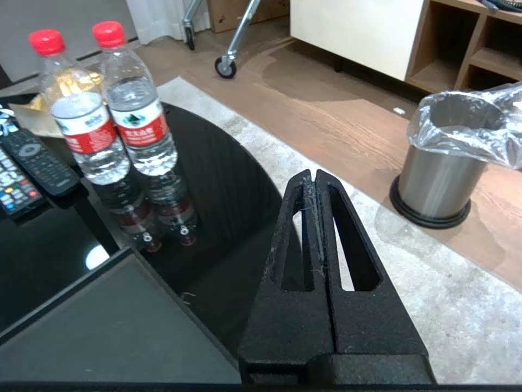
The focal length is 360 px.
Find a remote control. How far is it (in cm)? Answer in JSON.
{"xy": [51, 173], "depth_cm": 52.7}
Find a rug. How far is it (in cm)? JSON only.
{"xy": [498, 341], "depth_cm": 79.1}
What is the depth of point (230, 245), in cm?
44.8
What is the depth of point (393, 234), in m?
0.998
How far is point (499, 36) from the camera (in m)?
1.161
